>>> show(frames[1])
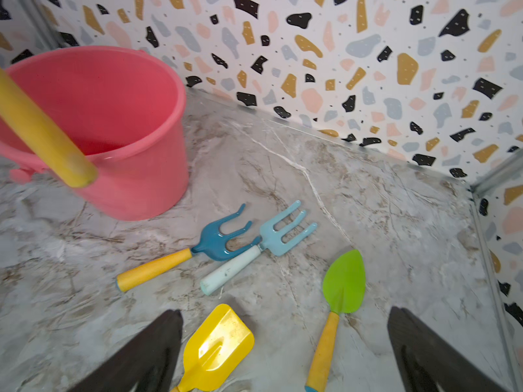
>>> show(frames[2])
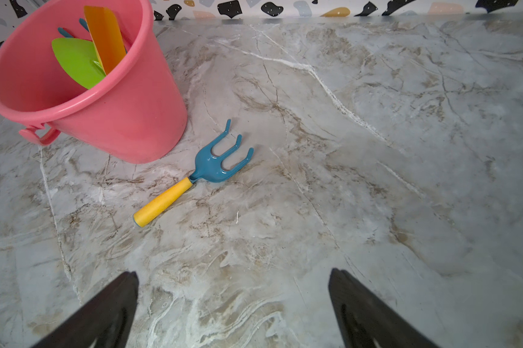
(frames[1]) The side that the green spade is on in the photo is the right.
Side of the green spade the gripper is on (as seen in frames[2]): right
